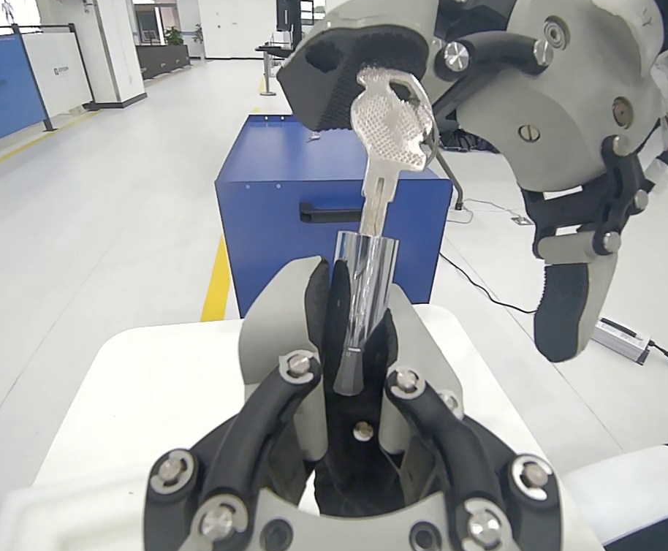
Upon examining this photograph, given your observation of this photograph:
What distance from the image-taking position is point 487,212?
2627mm

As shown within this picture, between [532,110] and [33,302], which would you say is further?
[33,302]

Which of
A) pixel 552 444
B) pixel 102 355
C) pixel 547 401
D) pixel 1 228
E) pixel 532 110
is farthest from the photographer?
pixel 1 228

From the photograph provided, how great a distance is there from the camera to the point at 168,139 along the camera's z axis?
379.8cm

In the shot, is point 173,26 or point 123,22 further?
point 173,26

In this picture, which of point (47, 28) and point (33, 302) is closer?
point (33, 302)

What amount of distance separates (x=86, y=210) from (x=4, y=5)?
13.919ft

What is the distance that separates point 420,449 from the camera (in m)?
0.078

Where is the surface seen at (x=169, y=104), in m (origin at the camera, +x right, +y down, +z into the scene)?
(-2.446, -2.544, 5.348)

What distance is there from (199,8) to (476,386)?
779.2 centimetres

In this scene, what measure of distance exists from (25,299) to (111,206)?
1.035 meters

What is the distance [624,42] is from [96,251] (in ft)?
7.643

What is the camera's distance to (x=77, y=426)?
439 millimetres

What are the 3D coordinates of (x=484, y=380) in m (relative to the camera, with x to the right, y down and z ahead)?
(0.227, 0.158, 0.507)

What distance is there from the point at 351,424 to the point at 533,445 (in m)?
0.427

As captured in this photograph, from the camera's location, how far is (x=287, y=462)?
83 millimetres

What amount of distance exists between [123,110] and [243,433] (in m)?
6.234

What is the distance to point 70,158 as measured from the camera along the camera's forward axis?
330.0 centimetres

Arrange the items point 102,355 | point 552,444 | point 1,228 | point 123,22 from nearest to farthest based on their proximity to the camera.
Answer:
1. point 102,355
2. point 552,444
3. point 1,228
4. point 123,22

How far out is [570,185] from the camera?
0.135 metres

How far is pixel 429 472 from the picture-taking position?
2.93 inches

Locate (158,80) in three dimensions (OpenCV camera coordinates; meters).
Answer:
(-3.252, -3.604, 6.620)

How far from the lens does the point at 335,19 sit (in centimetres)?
9.6
